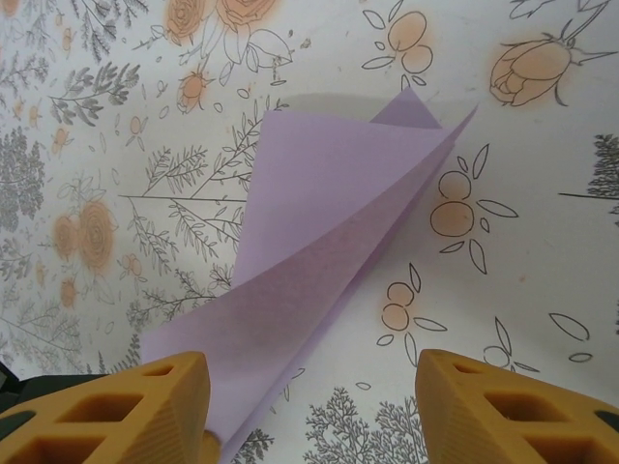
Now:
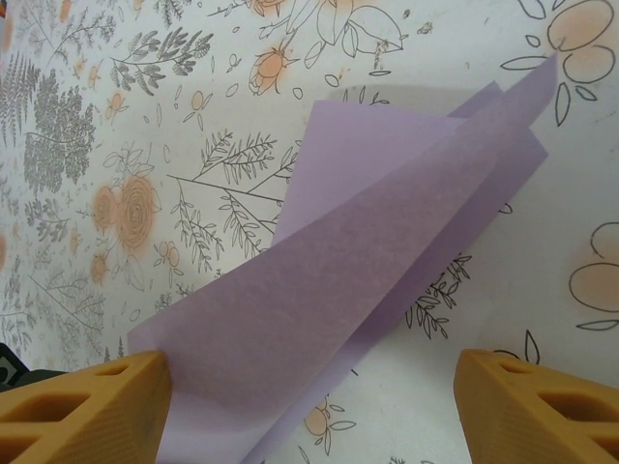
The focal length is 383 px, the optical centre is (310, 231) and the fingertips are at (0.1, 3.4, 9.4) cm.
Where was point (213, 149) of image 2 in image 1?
[155, 165]
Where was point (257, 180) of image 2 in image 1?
[197, 186]
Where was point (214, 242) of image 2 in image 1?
[169, 246]
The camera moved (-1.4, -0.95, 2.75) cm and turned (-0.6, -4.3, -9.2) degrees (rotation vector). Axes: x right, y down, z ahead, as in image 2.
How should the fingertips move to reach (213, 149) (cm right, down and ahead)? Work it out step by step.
Match in image 1: (155, 165)
Lens distortion: small
With the camera's turn undone = (155, 165) rotated by (0.6, 4.3, 9.2) degrees = (200, 142)
Disparity in x = 200 - 213 = -13 px
Pixels from centre = 200 - 310 = -110 px
Depth = (focal length * move right - pixels from centre * move ahead) / disparity = (383 * (-1.4) - (-110) * 2.75) / (-13) = (-536.2 - (-302.5)) / (-13) = -233.7 / (-13) = 18.0 cm
Right of the camera = (x - centre x) * depth / focal length = (213 - 310) * 18.0 / 383 = -4.6 cm
Down from the camera = (y - centre y) * depth / focal length = (149 - 231) * 18.0 / 383 = -3.9 cm
From the fingertips = (right, down, depth) - fingertips = (-4.6, -3.9, 18.0) - (0.1, 3.4, 9.4) = (-4.7, -7.3, 8.6) cm
Would the fingertips close on that exact spot? no
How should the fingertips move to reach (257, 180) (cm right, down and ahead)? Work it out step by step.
Match in image 1: (197, 186)
Lens distortion: small
With the camera's turn undone = (197, 186) rotated by (0.6, 4.3, 9.2) degrees = (236, 168)
Disparity in x = 236 - 257 = -21 px
Pixels from centre = 236 - 310 = -74 px
Depth = (focal length * move right - pixels from centre * move ahead) / disparity = (383 * (-1.4) - (-74) * 2.75) / (-21) = (-536.2 - (-203.5)) / (-21) = -332.7 / (-21) = 15.8 cm
Right of the camera = (x - centre x) * depth / focal length = (257 - 310) * 15.8 / 383 = -2.2 cm
Down from the camera = (y - centre y) * depth / focal length = (180 - 231) * 15.8 / 383 = -2.1 cm
From the fingertips = (right, down, depth) - fingertips = (-2.2, -2.1, 15.8) - (0.1, 3.4, 9.4) = (-2.3, -5.5, 6.4) cm
Would the fingertips close on that exact spot? no
